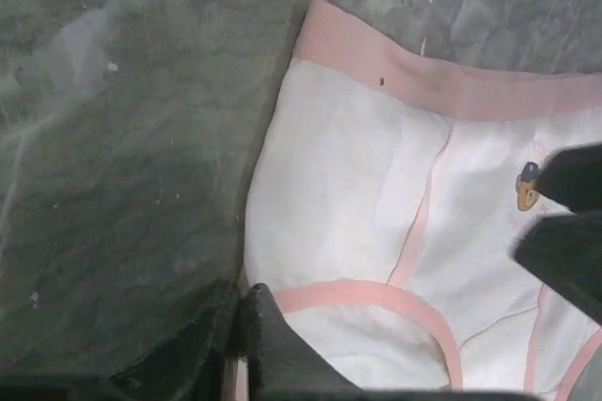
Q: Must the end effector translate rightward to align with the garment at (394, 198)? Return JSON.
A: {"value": true}
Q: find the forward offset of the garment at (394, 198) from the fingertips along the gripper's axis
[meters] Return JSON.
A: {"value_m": 0.043}
